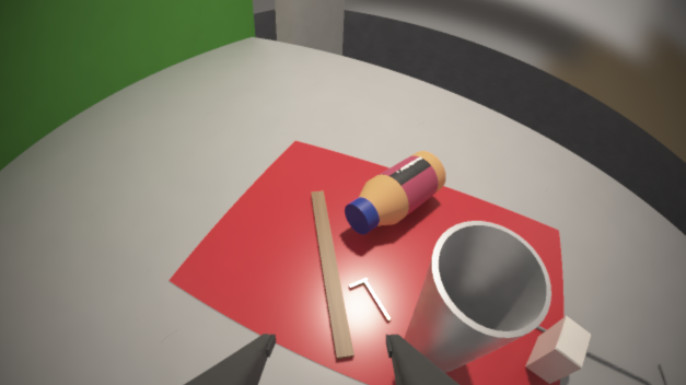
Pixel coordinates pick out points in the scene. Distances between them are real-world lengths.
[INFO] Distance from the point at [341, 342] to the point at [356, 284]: 5 centimeters
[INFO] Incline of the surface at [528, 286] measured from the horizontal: 85 degrees
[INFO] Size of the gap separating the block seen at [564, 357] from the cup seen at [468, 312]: 6 centimeters
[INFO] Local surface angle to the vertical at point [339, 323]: 90 degrees
